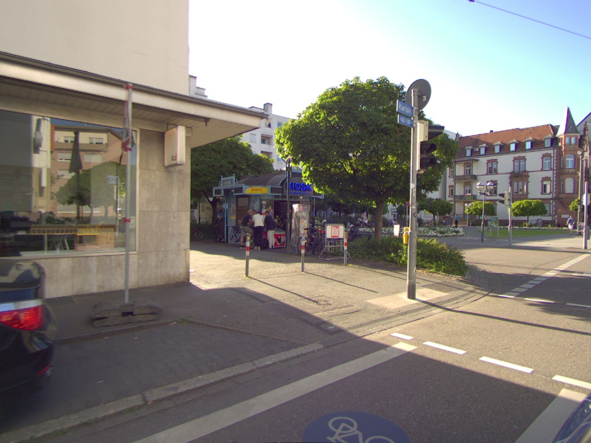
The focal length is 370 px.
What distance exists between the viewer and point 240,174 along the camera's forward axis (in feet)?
67.8

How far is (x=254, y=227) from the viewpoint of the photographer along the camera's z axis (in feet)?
51.3

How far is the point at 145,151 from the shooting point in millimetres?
6700

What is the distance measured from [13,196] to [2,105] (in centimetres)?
632

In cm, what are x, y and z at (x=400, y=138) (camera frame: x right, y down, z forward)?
(289, -219, 999)

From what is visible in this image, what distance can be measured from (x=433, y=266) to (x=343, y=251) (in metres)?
3.31

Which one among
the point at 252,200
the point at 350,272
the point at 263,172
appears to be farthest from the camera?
the point at 263,172

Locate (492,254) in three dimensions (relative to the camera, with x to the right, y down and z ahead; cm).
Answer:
(830, 136, 1528)

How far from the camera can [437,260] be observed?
10.1m

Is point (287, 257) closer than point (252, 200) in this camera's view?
Yes

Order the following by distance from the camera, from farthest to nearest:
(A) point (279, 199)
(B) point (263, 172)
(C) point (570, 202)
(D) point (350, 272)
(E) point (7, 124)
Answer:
(C) point (570, 202) > (B) point (263, 172) > (A) point (279, 199) > (E) point (7, 124) > (D) point (350, 272)

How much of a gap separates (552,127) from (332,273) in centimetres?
7545

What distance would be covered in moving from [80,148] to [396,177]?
995cm

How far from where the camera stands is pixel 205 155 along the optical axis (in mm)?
20252

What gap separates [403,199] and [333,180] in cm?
294

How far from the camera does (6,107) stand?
5421 millimetres

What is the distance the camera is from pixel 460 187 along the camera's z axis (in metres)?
75.9

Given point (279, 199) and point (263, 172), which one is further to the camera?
point (263, 172)

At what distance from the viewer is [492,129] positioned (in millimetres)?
75592

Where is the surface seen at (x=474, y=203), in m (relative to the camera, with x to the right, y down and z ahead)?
(32.73, -3.09, 66.67)

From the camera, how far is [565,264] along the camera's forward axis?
473 inches

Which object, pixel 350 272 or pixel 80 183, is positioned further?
pixel 80 183

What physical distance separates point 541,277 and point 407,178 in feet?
14.9
